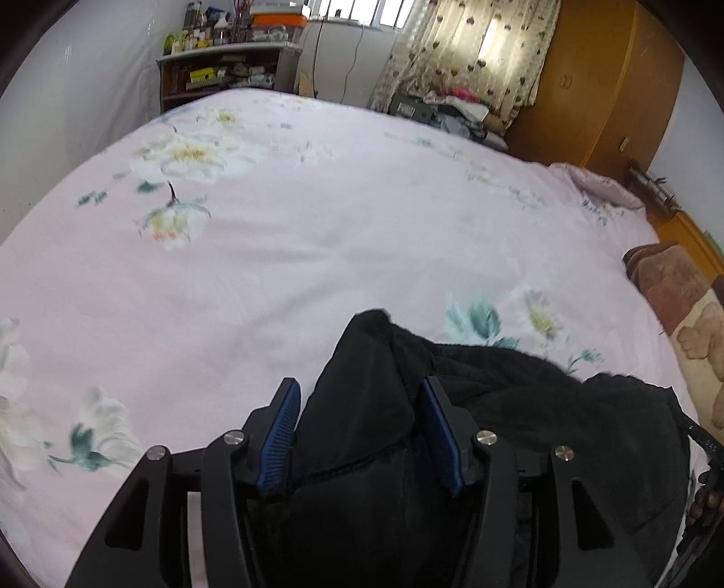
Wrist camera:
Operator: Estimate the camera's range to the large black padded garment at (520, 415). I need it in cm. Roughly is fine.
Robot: 15 centimetres.
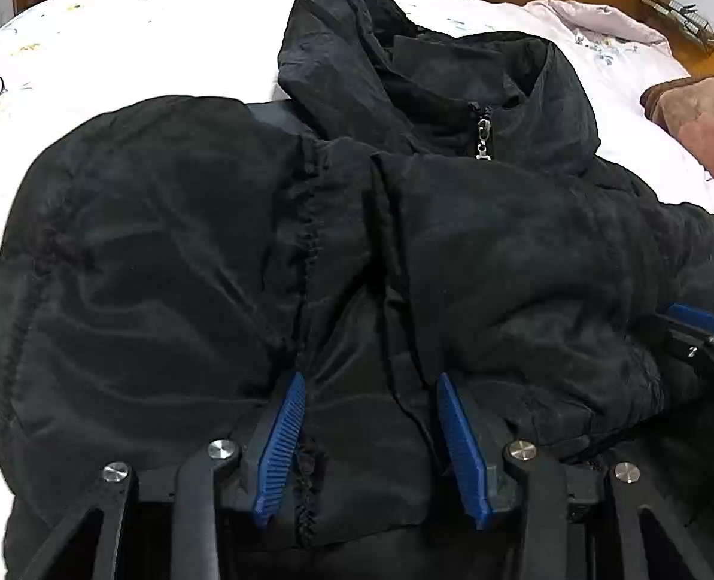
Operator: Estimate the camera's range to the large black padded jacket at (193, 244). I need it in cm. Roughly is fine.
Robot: 10 centimetres.
